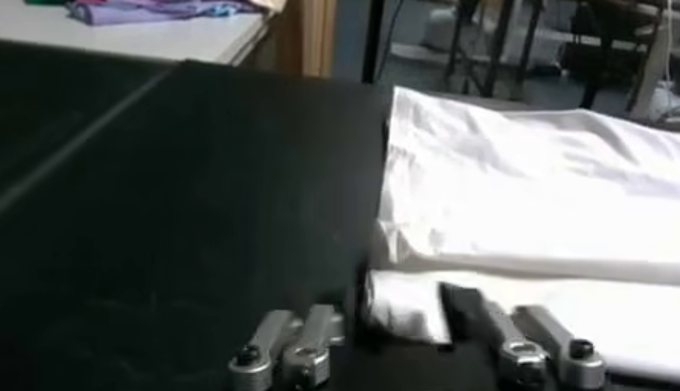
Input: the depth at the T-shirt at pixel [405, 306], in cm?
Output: 26.8 centimetres, roughly.
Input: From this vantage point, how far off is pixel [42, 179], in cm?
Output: It's about 33.6 centimetres away.
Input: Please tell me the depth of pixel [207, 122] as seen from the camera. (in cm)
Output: Looks like 43.0 centimetres.
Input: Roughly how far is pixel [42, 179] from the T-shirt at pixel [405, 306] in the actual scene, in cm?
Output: Roughly 24.6 centimetres in a straight line.
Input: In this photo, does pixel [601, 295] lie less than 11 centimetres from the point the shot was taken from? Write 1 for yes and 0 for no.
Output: 0
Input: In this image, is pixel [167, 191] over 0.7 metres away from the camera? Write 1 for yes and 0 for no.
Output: 0
